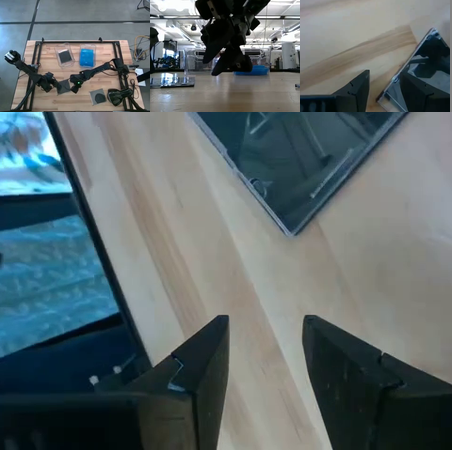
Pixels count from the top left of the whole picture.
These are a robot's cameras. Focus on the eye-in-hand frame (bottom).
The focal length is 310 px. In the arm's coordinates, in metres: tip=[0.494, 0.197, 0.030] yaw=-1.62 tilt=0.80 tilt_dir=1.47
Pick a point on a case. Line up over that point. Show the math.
Case: pixel (301, 154)
Where the gripper would land: (319, 310)
Offset right in the image ≈ -0.013 m
Offset up in the image ≈ 0.061 m
Image right, in the arm's axes = (cos(yaw), sin(yaw)) = (cos(-1.62), sin(-1.62)) = (-0.049, -0.999)
Image up, in the arm's axes = (-sin(yaw), cos(yaw)) = (0.999, -0.049)
Move = offset right × image right + offset up × image up = -0.013 × (-0.049, -0.999) + 0.061 × (0.999, -0.049) = (0.062, 0.010) m
New position = tip + move = (0.494, 0.197) + (0.062, 0.010) = (0.556, 0.207) m
Distance to move = √(0.062² + 0.010²) = 0.063 m
Lined up already (within 0.02 m)? 0.063 ≥ 0.02, so no
